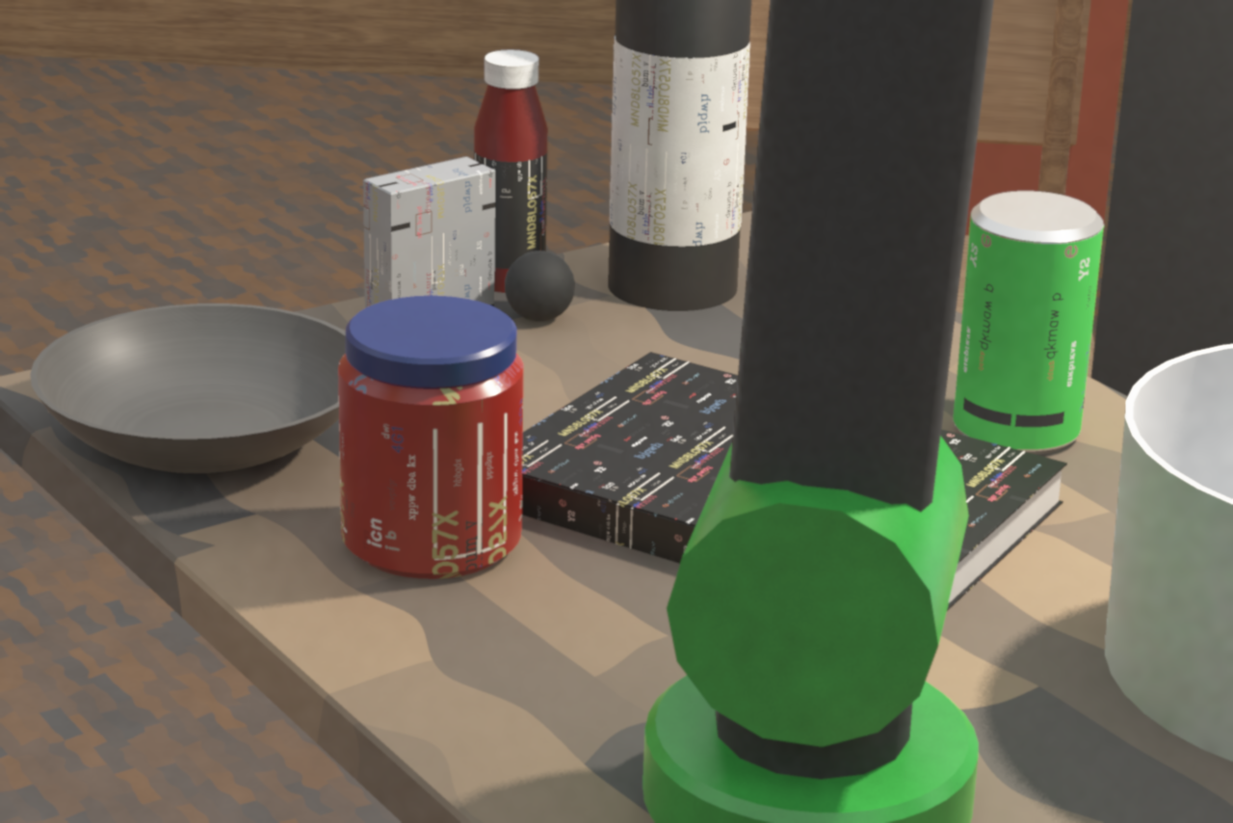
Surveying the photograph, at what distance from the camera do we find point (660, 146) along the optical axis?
4.894 ft

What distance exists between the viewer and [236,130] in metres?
4.492

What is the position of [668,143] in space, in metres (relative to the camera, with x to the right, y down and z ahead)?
(0.029, -0.149, 1.490)

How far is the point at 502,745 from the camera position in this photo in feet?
3.611

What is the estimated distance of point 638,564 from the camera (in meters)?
1.249

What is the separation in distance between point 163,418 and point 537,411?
0.193 metres

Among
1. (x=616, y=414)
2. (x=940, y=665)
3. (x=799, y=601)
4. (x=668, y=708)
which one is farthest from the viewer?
(x=616, y=414)

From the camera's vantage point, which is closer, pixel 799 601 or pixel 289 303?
pixel 799 601

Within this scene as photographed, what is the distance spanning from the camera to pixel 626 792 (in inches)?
42.15

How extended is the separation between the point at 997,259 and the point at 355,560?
1.157 ft

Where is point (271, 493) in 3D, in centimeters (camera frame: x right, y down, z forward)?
(-16.8, 4.0, 130.5)

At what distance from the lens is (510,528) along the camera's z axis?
1238mm

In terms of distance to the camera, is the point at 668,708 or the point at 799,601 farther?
the point at 668,708

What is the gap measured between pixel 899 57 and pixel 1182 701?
0.351 m

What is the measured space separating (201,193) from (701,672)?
10.896ft

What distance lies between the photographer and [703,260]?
59.93 inches

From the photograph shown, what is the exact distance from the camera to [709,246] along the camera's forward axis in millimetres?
1520
